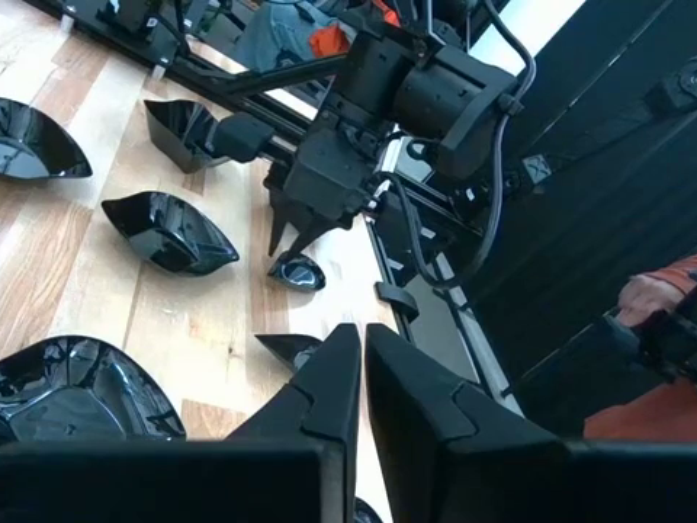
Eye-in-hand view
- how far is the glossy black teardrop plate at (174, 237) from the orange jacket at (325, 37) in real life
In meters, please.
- About 1.827 meters, straight-line.
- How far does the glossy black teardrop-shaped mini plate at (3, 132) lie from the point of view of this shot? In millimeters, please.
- Maybe 349 millimeters.
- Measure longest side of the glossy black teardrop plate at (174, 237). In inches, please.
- Probably 3.4 inches.
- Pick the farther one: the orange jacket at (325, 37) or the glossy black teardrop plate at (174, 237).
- The more distant is the orange jacket.
